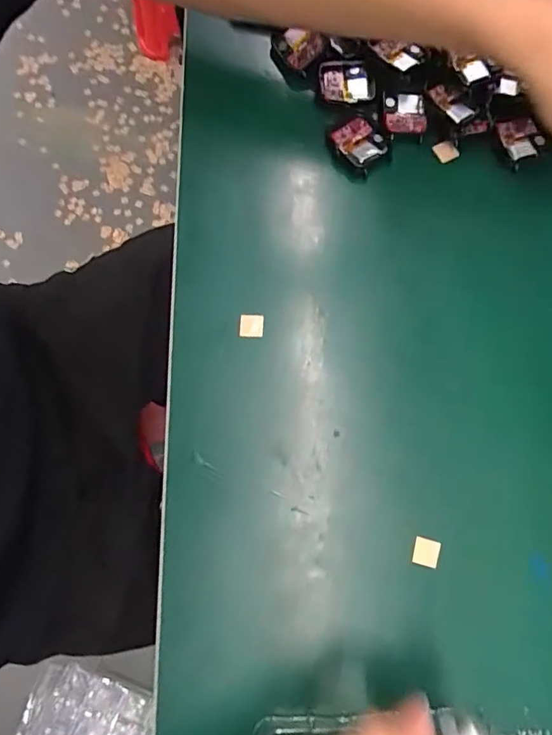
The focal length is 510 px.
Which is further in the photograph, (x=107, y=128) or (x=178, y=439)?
(x=107, y=128)

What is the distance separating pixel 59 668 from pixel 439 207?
1.004 meters

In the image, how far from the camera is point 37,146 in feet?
4.082

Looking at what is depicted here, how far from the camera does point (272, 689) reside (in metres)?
0.309

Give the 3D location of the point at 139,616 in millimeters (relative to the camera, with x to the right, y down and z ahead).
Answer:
(-142, 259, 530)

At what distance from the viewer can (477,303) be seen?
1.580 ft

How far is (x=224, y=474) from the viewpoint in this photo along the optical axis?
1.079 feet

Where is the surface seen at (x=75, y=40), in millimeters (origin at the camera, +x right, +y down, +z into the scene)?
(-529, -865, 1341)

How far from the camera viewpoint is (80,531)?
50.1cm

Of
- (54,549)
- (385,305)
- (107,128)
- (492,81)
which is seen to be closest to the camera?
(492,81)

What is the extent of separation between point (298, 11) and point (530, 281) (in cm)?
27.5

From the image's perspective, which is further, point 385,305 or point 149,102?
point 149,102

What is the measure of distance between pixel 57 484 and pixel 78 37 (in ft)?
4.406

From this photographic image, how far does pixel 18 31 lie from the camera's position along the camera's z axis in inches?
52.13

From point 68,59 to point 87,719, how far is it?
149.1 centimetres

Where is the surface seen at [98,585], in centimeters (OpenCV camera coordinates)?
(-17.4, 21.4, 50.0)

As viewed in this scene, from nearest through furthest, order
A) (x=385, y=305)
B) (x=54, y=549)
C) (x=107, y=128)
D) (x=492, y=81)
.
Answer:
(x=492, y=81) → (x=54, y=549) → (x=385, y=305) → (x=107, y=128)

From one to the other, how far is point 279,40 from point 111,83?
1.110 metres

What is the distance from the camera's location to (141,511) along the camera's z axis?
1.727 ft

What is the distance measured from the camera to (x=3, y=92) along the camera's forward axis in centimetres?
126.7

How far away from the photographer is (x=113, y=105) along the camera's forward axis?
127.9cm

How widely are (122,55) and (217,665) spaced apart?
1480 mm

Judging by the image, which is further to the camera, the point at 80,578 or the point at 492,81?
the point at 80,578
